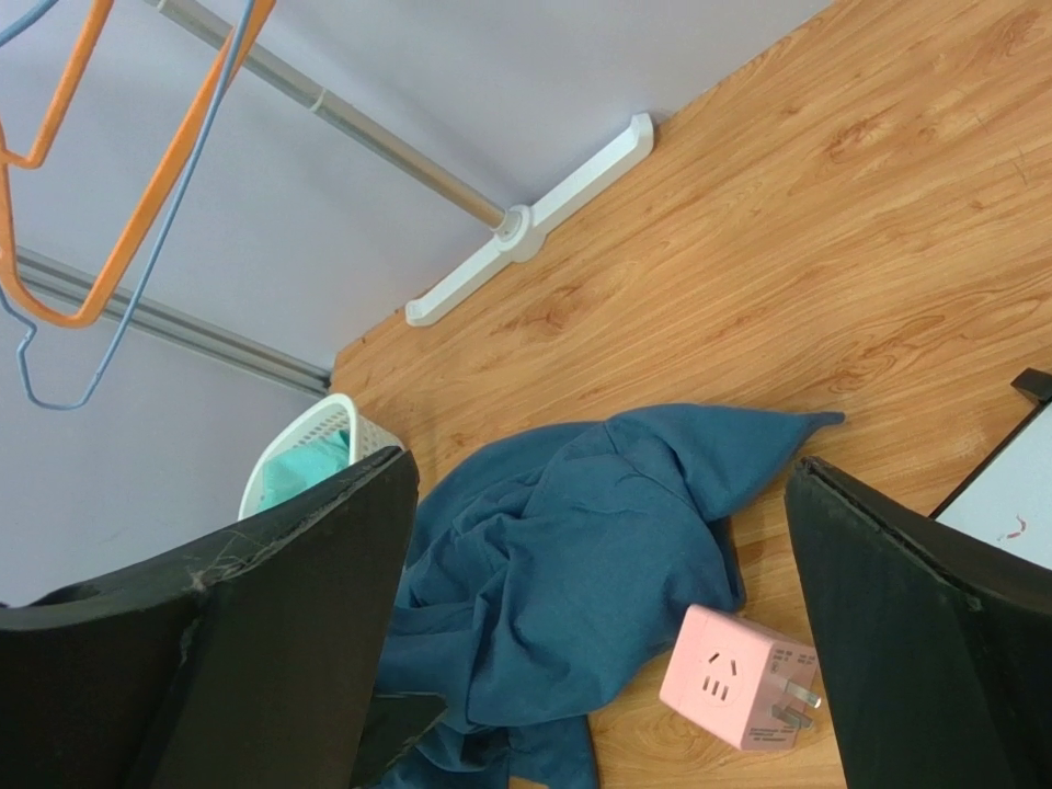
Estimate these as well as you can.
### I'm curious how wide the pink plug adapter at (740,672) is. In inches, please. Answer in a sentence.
For the pink plug adapter at (740,672), the width is 3.3 in.

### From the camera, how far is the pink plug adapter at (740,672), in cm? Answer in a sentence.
The camera sees the pink plug adapter at (740,672) at a depth of 37.8 cm.

